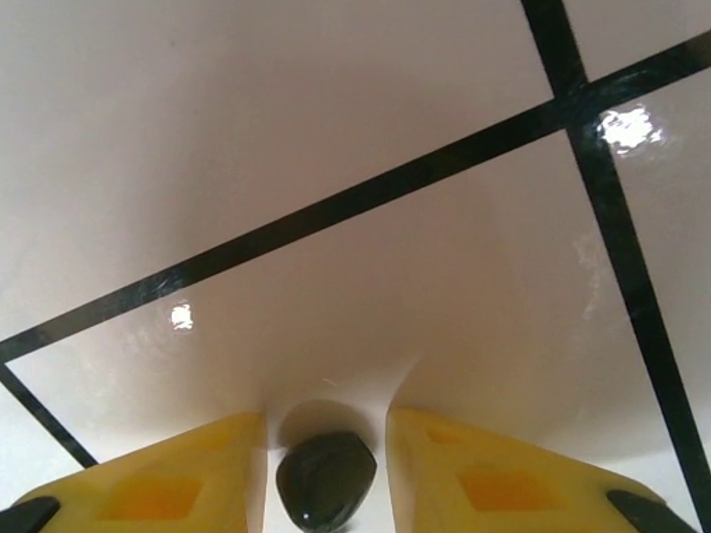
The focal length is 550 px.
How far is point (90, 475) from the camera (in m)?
0.069
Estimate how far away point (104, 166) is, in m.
0.074
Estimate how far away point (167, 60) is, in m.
0.066
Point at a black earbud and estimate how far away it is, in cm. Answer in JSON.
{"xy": [325, 476], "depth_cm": 8.7}
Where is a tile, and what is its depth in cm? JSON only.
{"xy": [115, 86], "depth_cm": 6.8}
